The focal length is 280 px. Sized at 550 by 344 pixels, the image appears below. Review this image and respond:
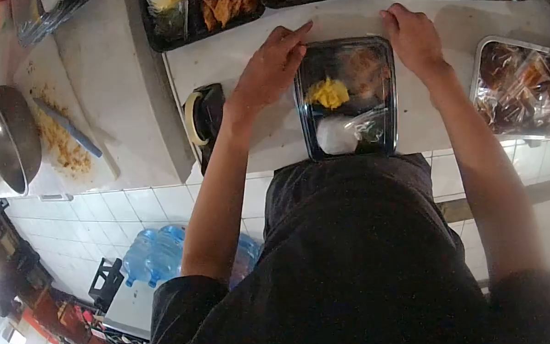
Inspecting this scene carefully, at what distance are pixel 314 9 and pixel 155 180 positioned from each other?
0.546m

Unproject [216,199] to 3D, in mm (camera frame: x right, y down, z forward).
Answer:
(-83, 39, 396)

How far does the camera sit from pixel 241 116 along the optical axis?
1.301ft

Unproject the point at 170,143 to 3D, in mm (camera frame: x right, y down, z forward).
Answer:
(-250, -65, 641)

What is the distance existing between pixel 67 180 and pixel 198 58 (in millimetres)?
650

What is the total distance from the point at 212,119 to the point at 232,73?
0.101 m

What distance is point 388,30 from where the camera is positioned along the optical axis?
1.250ft

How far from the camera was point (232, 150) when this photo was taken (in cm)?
39.5

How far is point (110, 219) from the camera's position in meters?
2.209

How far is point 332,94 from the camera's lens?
1.565 feet

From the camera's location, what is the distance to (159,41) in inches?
19.08

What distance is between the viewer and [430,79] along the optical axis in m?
0.344

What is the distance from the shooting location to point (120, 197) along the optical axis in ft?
6.598

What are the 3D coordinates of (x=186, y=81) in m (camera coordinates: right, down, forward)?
(-0.183, -0.178, 0.533)

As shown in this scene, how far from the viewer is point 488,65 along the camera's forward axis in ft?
1.227
